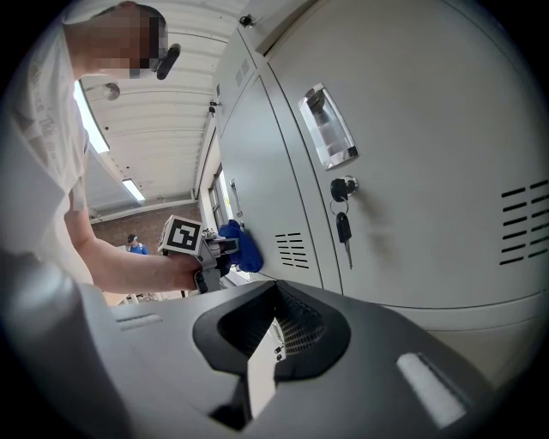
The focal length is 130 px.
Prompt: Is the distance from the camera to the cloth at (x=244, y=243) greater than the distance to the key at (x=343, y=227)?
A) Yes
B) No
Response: A

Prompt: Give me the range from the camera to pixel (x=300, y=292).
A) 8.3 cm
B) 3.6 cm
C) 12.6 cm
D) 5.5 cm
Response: A

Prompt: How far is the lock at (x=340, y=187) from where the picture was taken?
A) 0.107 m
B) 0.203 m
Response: A

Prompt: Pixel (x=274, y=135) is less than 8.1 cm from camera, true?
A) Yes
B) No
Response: B

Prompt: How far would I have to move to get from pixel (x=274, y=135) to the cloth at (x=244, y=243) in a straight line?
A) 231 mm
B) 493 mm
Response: A

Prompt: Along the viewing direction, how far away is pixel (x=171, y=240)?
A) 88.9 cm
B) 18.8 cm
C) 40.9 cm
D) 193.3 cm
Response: B

